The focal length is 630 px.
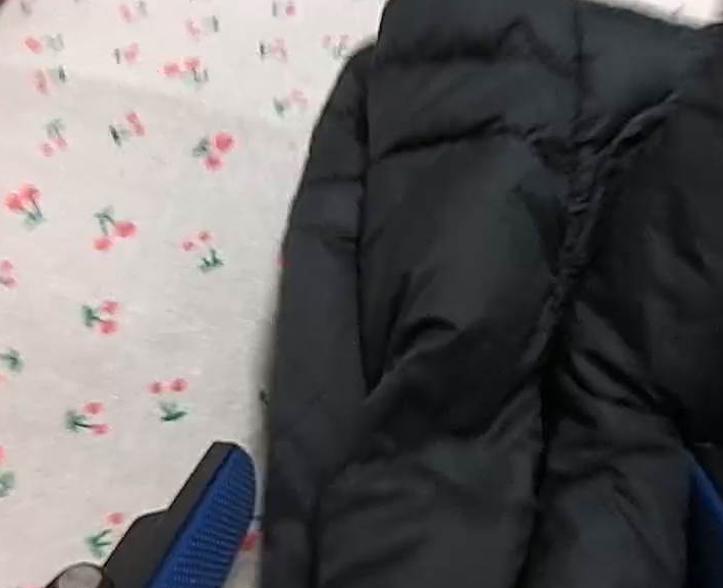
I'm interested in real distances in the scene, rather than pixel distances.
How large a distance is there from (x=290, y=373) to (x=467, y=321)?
42 millimetres

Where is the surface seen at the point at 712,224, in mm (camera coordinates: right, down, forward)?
(63, -13, 100)

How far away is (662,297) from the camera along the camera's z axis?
0.104 m

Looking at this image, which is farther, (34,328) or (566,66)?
(34,328)

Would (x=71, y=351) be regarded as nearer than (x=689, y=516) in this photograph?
No

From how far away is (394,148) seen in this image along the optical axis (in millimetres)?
134

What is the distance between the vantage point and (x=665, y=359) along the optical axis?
103mm

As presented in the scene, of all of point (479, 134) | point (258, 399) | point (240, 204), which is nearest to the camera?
point (479, 134)

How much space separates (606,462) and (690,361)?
0.024m

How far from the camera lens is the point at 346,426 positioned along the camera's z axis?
0.393 feet

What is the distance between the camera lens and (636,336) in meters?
0.106

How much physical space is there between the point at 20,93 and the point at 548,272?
0.690ft

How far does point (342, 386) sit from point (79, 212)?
0.116 metres

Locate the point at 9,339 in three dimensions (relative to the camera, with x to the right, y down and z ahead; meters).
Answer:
(-0.105, 0.013, 0.164)

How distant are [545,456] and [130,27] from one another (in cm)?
22.8

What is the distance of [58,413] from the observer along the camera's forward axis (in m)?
0.156

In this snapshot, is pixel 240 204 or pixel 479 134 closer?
pixel 479 134

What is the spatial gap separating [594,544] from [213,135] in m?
0.171

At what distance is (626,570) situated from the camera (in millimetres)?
87

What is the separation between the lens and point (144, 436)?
0.155 metres

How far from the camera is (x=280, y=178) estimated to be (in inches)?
7.72

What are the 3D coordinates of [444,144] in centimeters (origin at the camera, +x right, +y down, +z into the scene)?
(1.7, -3.2, 12.8)

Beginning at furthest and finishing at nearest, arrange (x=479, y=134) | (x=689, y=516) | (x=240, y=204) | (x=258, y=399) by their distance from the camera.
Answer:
(x=240, y=204), (x=258, y=399), (x=479, y=134), (x=689, y=516)
